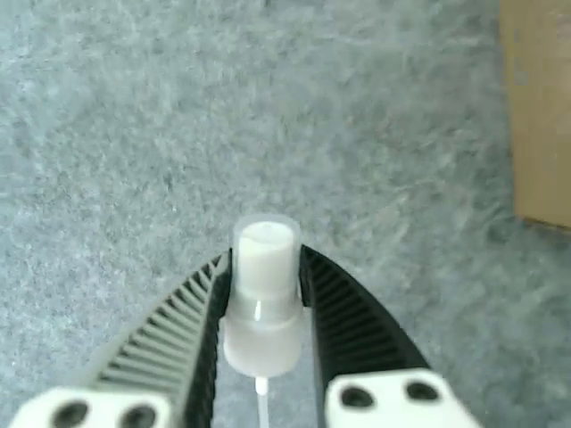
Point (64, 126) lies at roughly 9 inches from the camera.
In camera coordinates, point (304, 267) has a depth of 5 inches.
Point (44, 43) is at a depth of 9 inches.
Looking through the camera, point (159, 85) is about 9 inches away.
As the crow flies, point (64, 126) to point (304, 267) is 7 inches.
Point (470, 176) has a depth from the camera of 9 inches.
